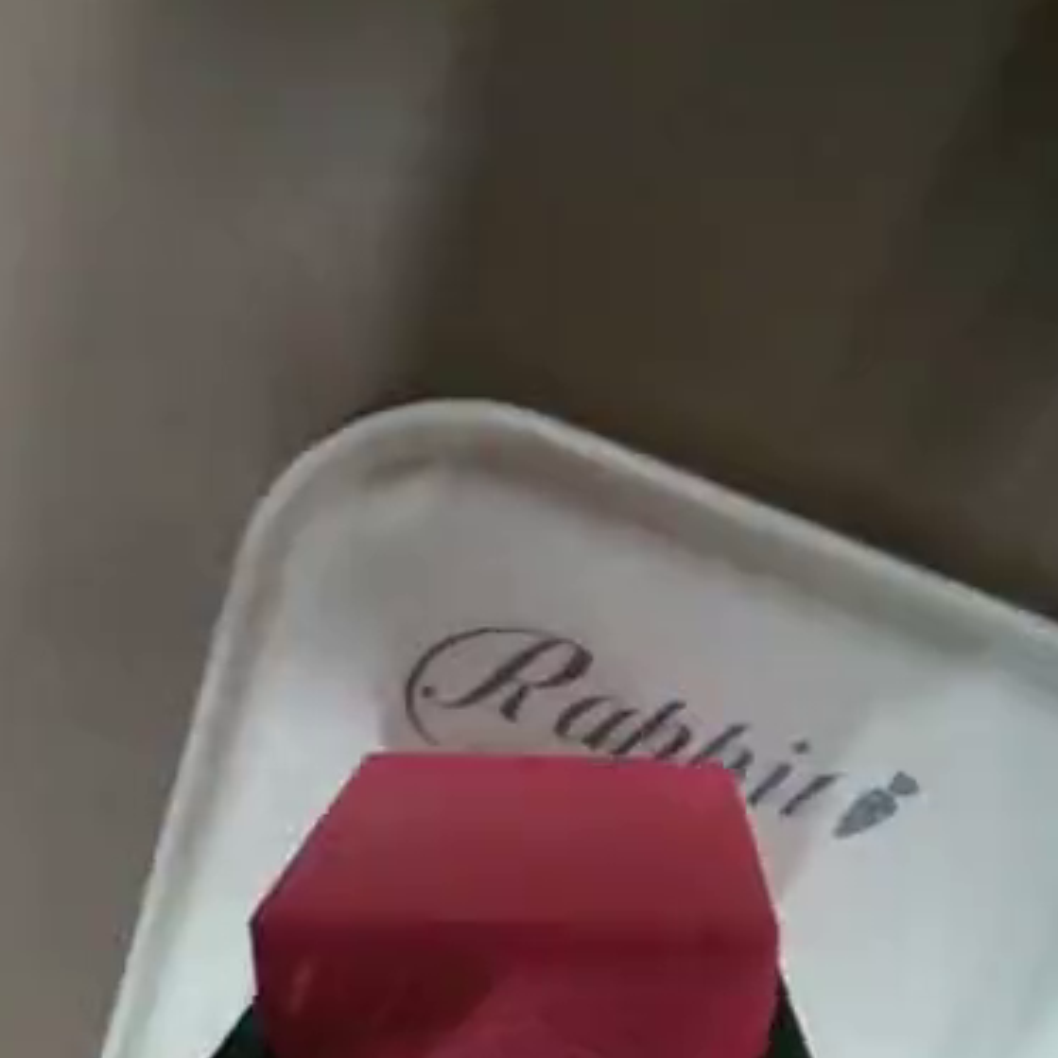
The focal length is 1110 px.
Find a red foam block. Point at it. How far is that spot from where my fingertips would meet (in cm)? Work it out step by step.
Where the fingertips would meet: pixel (534, 1005), depth ~ 15.6 cm
Red foam block: pixel (514, 957), depth ~ 12.6 cm
Forward = object depth - fingertip depth = 12.6 - 15.6 = -3.0 cm
Right of the fingertips ~ -0.1 cm
Down from the fingertips ~ -1.5 cm
Straight-line distance = sqrt(forward**2 + right**2 + down**2) = sqrt((-3.0)**2 + (-0.1)**2 + (-1.5)**2) = 3.4 cm
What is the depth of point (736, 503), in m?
0.163
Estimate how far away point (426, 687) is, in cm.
17.8
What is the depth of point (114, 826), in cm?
19.3
